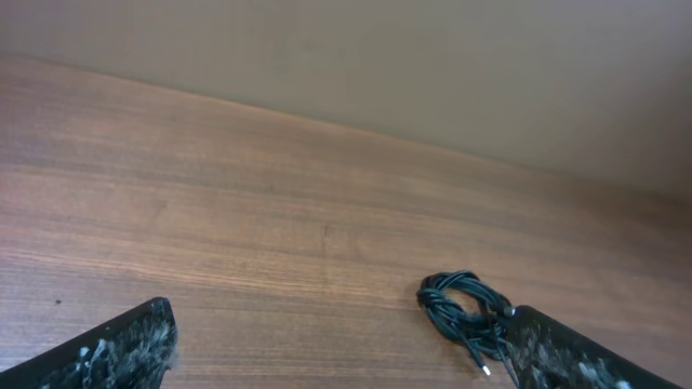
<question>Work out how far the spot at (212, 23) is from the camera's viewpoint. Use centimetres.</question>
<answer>52.0 cm</answer>
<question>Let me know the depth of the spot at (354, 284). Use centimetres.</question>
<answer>32.9 cm</answer>
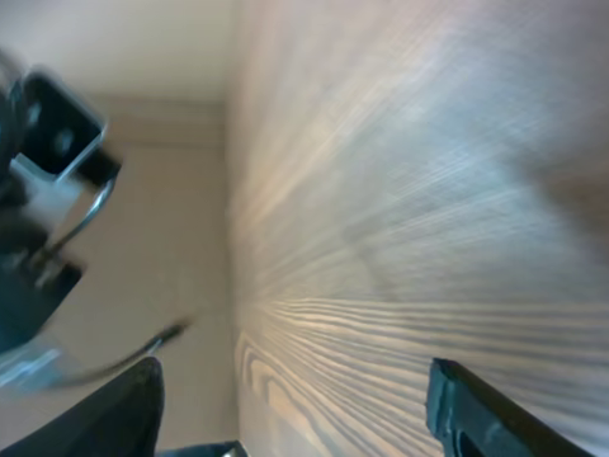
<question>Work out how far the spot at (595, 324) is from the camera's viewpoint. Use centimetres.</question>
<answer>13.7 cm</answer>
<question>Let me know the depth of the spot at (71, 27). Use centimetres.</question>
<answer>70.8 cm</answer>
